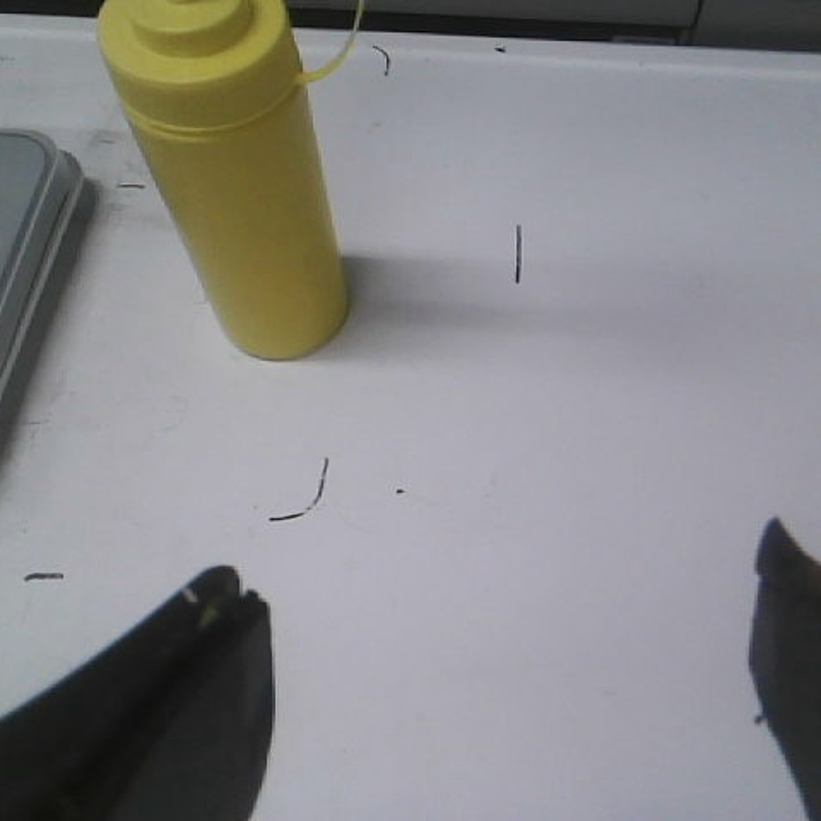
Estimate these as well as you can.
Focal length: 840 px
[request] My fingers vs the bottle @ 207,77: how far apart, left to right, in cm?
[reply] left by 9.2
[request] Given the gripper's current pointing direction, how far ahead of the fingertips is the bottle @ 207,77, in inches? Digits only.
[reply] 7.2
